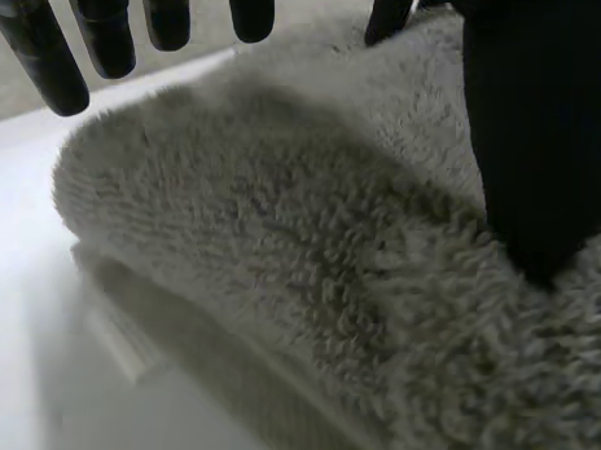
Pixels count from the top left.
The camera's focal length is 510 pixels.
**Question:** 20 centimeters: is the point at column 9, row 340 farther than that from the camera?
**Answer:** yes

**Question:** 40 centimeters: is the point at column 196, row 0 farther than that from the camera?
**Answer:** yes

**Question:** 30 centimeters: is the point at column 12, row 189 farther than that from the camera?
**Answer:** yes

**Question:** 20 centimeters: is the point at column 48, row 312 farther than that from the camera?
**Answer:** yes

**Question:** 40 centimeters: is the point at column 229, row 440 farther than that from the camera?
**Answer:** no

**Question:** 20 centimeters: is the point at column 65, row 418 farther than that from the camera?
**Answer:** yes

